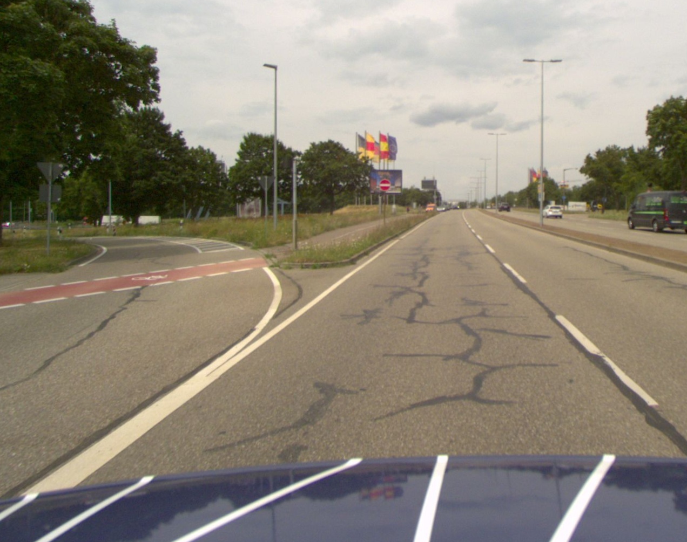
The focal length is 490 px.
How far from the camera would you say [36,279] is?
53.6ft

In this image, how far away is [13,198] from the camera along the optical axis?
28.4 meters

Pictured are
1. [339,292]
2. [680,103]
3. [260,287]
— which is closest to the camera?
[339,292]

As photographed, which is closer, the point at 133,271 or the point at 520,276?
the point at 520,276

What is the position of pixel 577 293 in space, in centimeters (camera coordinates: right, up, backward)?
(460, -46, -900)

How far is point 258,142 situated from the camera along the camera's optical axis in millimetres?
78520

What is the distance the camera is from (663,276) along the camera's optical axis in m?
9.89

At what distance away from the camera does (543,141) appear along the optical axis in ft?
90.7

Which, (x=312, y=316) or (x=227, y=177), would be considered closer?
(x=312, y=316)

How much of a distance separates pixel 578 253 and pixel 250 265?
1083 cm

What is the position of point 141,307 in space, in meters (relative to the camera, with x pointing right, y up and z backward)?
(-3.55, -0.59, -10.21)

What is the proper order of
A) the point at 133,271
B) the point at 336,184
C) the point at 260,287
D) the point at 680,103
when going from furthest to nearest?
the point at 336,184 → the point at 680,103 → the point at 133,271 → the point at 260,287

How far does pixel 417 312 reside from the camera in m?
7.67

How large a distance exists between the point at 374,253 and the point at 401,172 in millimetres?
39629

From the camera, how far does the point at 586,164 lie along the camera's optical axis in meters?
58.7

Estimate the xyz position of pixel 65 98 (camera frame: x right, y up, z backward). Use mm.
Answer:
(-9547, 6276, -19275)

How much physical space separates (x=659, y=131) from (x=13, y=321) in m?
39.6

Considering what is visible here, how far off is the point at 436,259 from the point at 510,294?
5377 millimetres

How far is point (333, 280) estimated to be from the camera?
11.5 metres

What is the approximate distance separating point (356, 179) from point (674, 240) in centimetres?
6185

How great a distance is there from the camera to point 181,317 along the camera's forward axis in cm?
890

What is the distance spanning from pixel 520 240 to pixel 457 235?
17.5 feet

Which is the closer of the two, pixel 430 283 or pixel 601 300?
pixel 601 300
